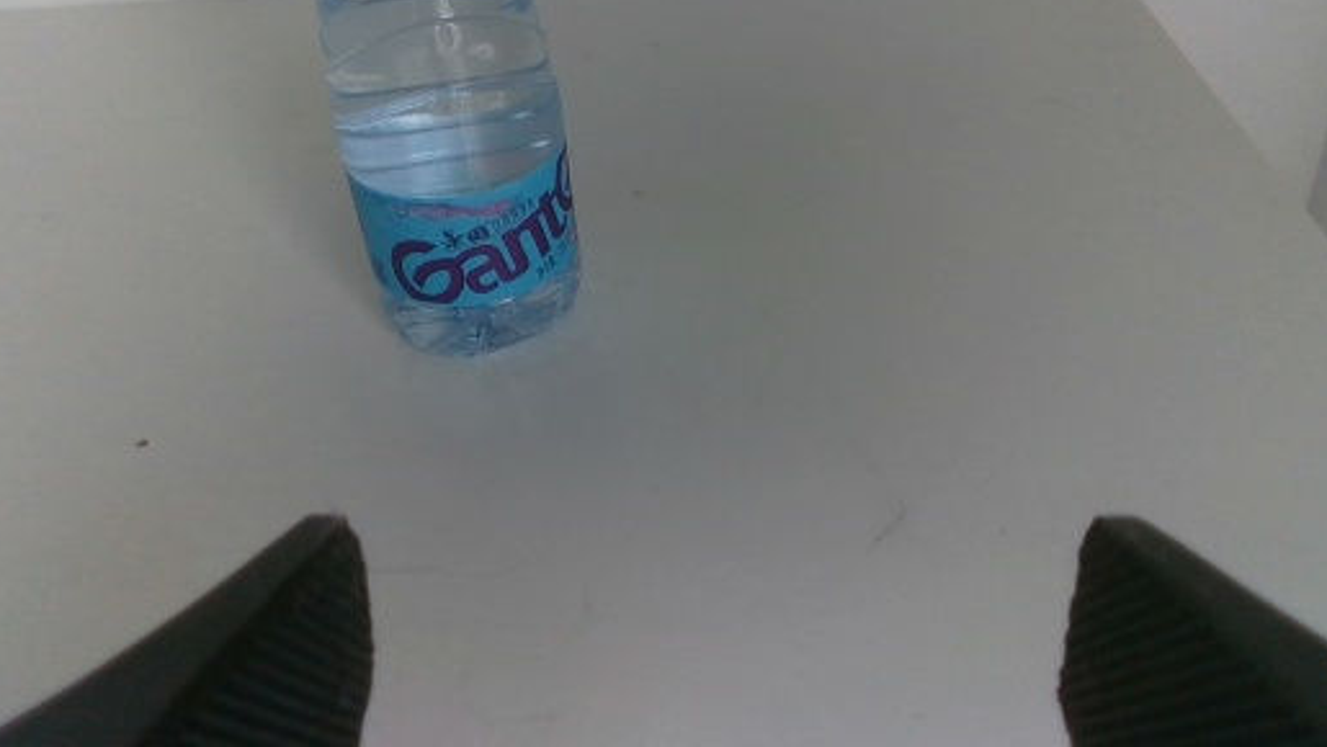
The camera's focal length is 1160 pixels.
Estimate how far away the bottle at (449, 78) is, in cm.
32.5
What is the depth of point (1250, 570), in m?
0.278
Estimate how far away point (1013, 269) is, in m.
0.387
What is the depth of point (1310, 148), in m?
0.699
